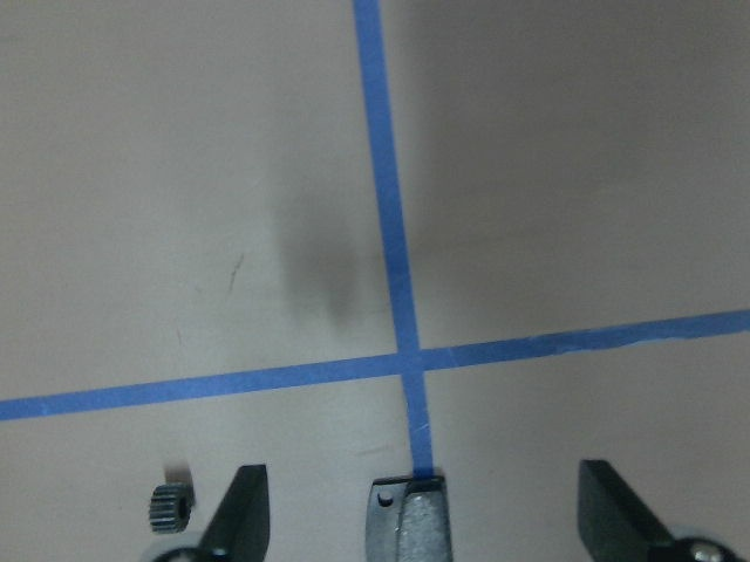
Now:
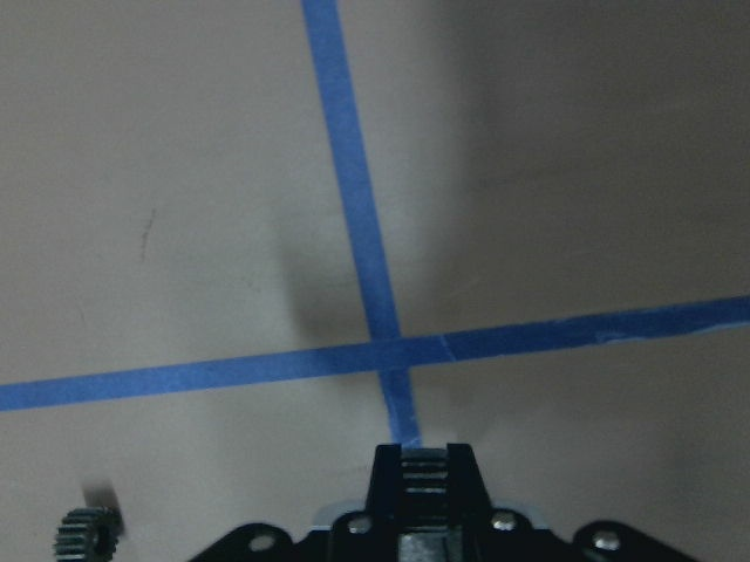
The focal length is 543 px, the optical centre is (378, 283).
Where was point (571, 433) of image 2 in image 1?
[539, 419]
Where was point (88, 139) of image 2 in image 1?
[194, 202]
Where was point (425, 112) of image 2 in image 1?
[443, 192]
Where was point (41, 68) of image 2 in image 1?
[162, 150]
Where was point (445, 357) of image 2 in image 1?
[452, 364]
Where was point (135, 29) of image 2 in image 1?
[236, 126]
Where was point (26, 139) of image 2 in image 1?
[144, 201]
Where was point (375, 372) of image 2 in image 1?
[399, 375]
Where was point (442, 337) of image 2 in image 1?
[449, 349]
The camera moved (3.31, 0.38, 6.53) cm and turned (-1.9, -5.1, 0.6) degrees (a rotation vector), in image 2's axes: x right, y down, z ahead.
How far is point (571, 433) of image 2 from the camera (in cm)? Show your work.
Same point in image 1: (539, 419)
Lens distortion: small
Corrected for the turn = (539, 419) rotated by (1.9, 5.1, -0.6) degrees = (593, 402)
Parallax in y = 402 - 433 = -31 px
Pixels from centre = 402 - 283 = 119 px
Depth = (focal length · move down - pixels from centre · move ahead) / parallax = (543 · 0.38 - 119 · 6.53) / (-31) = (206.34 - 777.07) / (-31) = -570.73 / (-31) = 18.4 cm
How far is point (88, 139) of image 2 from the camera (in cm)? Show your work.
Same point in image 1: (194, 202)
Lens distortion: small
Corrected for the turn = (194, 202) rotated by (1.9, 5.1, -0.6) degrees = (245, 187)
Parallax in x = 245 - 88 = 157 px
Pixels from centre = 245 - 378 = -133 px
Depth = (focal length · move right - pixels from centre · move ahead) / parallax = (543 · 3.31 - (-133) · 6.53) / 157 = (1797.33 - (-868.49)) / 157 = 2665.82 / 157 = 17.0 cm
